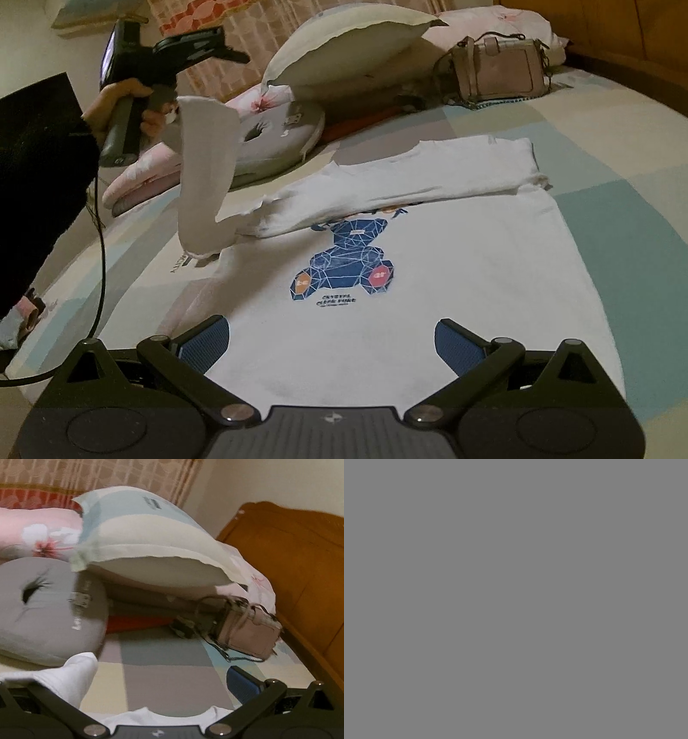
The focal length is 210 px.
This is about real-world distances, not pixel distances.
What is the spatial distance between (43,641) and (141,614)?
319 mm

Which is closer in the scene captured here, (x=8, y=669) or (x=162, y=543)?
(x=8, y=669)

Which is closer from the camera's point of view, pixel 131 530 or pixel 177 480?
pixel 131 530

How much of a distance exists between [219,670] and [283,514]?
1083 millimetres

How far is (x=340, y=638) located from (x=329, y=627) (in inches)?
2.69

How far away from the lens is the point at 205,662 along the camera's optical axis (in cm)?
53.1

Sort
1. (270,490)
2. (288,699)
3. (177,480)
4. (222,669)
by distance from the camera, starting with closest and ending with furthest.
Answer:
(288,699) < (222,669) < (270,490) < (177,480)

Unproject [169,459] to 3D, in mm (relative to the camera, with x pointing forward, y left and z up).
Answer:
(1866, 0, 1435)

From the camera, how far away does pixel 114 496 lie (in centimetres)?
56.0

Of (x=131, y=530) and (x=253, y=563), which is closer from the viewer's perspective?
(x=131, y=530)

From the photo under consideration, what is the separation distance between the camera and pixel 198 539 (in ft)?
1.594

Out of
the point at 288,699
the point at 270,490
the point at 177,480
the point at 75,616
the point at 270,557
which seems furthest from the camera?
the point at 177,480

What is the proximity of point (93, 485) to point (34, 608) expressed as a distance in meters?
1.888

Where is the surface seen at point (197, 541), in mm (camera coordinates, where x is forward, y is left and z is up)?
(477, -58, 131)

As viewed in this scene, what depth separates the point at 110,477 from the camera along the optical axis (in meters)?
1.797

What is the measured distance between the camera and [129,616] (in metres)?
0.572

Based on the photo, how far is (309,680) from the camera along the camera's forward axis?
2.041 ft

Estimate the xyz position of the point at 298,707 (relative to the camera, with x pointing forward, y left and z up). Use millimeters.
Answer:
(65, -51, -41)

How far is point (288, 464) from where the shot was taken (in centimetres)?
116.5

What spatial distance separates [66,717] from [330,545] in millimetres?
1121

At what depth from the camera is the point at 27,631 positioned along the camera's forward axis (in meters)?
0.312

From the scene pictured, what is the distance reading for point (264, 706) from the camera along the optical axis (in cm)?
6.9

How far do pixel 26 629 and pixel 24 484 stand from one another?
6.649 feet
